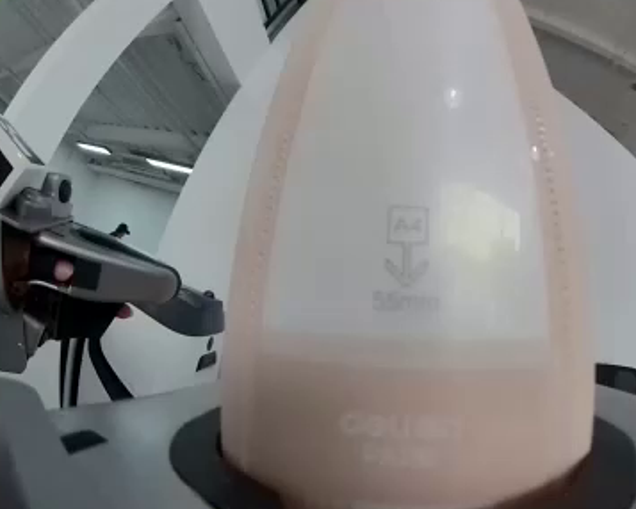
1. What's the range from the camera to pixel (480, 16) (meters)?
About 0.071 meters.
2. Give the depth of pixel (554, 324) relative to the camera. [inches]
1.9 inches from the camera.
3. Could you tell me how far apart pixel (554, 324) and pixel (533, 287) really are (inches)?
I'd say 0.5 inches.
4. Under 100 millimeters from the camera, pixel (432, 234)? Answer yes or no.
Yes.
